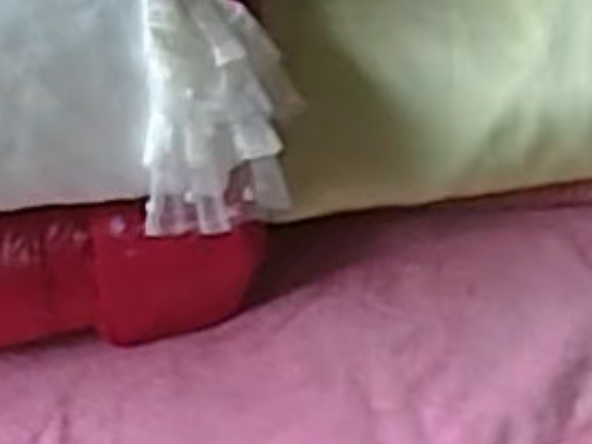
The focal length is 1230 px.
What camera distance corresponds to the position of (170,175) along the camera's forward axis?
59.5 cm

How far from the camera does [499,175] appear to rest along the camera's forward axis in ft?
2.301

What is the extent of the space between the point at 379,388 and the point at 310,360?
0.041 metres

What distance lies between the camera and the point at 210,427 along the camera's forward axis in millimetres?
656

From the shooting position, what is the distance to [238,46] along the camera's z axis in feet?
2.017

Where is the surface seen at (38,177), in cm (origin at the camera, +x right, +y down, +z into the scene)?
(-12.3, -2.1, 58.3)

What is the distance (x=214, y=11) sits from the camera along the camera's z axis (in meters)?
0.621

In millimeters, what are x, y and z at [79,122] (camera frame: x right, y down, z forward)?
(-104, -48, 586)

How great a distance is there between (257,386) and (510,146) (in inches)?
7.53

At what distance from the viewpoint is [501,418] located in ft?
2.165

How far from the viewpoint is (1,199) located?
58.1 cm

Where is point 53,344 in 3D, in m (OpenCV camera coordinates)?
(-0.136, 0.070, 0.687)

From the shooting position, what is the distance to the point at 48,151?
0.583 metres

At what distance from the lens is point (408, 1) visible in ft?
2.413

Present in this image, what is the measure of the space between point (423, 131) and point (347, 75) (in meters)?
0.053
